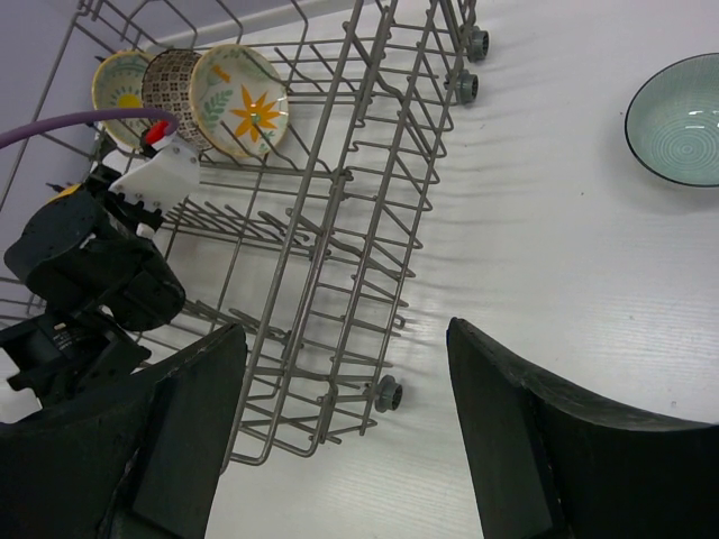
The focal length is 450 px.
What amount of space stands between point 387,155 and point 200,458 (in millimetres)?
421

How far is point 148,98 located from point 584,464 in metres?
0.554

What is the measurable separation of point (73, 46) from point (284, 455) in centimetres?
74.4

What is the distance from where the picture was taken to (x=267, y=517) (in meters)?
0.468

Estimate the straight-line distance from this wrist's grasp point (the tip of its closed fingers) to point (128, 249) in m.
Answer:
0.237

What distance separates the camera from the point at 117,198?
383mm

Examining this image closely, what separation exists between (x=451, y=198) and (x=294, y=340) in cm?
26.3

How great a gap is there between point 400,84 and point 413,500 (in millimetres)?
432

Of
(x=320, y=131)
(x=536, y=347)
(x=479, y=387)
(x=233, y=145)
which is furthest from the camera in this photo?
(x=233, y=145)

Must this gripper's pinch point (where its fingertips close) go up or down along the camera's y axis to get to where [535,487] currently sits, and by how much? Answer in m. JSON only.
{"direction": "down", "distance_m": 0.018}

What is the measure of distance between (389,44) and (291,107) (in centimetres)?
13.9

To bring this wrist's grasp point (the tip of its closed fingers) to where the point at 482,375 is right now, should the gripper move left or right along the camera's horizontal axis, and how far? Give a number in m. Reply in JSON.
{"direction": "right", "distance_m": 0.035}

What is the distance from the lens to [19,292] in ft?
2.182

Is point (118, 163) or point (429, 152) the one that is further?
point (118, 163)

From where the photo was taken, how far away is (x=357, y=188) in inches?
19.24

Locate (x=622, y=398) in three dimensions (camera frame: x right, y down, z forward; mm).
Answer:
(218, 105, 367)

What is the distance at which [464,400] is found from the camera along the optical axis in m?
0.127

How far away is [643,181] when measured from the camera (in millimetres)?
395

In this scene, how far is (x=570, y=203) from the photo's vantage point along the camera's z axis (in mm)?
417

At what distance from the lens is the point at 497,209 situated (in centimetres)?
44.3

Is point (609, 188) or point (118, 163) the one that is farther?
point (118, 163)

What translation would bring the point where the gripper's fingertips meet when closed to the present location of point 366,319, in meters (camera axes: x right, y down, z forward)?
(0.010, 0.028, 0.302)

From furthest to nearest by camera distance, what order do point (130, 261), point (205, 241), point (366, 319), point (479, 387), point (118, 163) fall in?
point (118, 163)
point (205, 241)
point (366, 319)
point (130, 261)
point (479, 387)

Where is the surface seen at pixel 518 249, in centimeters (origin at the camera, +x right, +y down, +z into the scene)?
(15.1, -2.2, 42.6)

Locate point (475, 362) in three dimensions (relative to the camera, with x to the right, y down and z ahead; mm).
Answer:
(29, 23, 114)

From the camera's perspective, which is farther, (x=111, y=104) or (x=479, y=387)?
(x=111, y=104)

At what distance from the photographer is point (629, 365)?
0.370 meters
